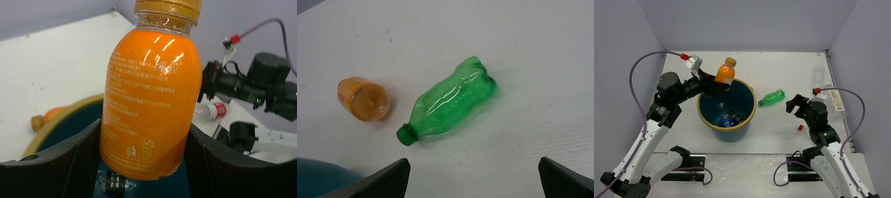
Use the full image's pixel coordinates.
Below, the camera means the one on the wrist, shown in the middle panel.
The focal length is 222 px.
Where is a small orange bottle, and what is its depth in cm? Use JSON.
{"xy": [363, 98], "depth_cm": 33.9}
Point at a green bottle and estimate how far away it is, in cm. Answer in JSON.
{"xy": [452, 102], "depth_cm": 29.4}
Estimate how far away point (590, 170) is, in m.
0.253
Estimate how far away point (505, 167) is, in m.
0.291
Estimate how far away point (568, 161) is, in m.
0.264
